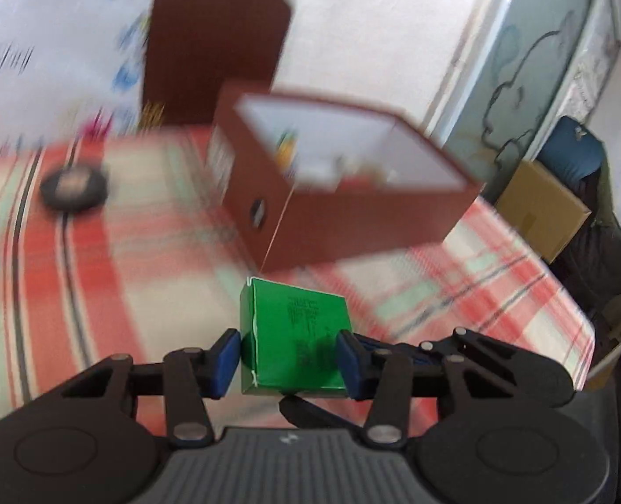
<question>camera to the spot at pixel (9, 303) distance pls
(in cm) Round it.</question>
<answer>Approximately 16 cm.</answer>
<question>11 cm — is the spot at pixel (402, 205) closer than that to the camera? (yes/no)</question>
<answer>no</answer>
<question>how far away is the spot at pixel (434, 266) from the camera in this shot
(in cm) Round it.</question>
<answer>About 37 cm.</answer>
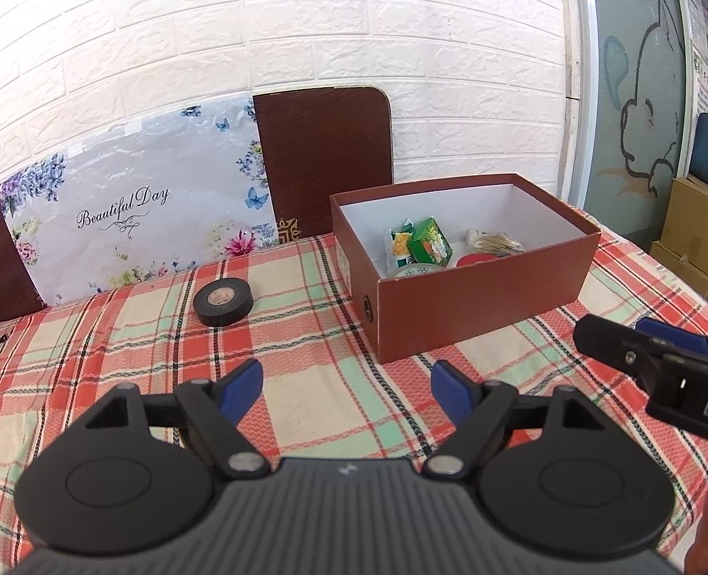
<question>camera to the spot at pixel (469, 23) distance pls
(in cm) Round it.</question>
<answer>Approximately 43 cm.</answer>
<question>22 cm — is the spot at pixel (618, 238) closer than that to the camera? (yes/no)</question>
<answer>no</answer>
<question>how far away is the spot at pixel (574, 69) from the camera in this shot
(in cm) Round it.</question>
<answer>About 50 cm.</answer>
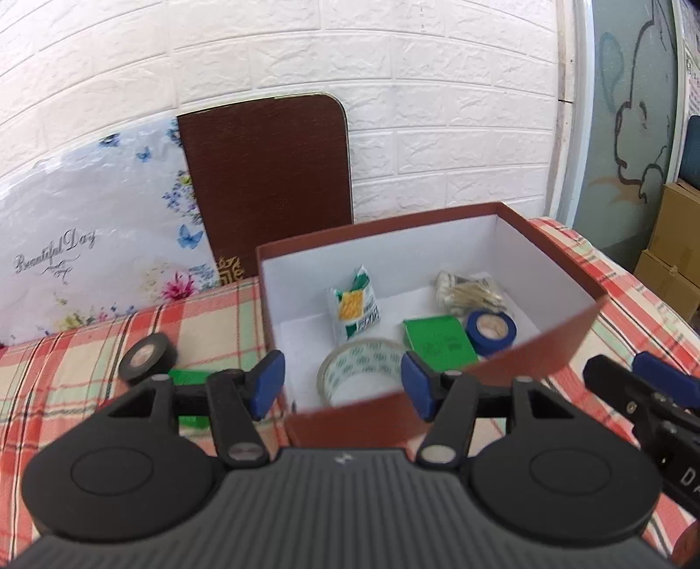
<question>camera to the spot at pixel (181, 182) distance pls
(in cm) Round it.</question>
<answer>Approximately 34 cm.</answer>
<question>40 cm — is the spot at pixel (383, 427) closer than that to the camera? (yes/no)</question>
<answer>yes</answer>
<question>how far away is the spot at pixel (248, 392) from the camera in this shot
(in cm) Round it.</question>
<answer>About 9 cm.</answer>
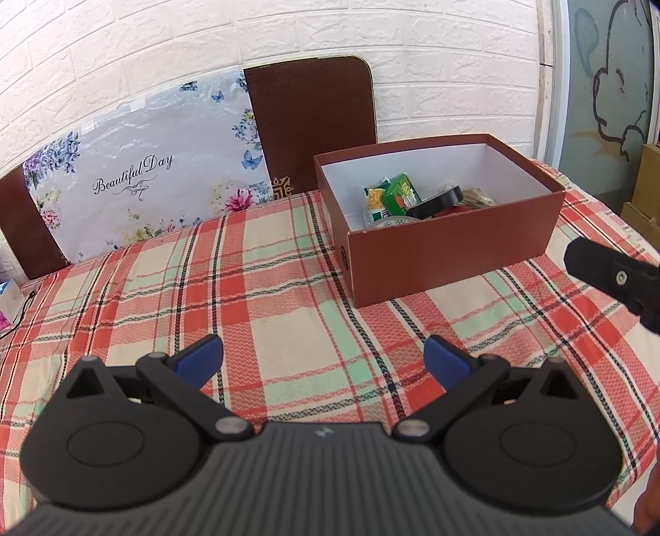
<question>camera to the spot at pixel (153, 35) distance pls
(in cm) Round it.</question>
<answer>Approximately 32 cm.</answer>
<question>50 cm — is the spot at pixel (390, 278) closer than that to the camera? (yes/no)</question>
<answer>yes</answer>
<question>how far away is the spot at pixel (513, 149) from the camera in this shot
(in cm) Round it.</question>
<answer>About 34 cm.</answer>
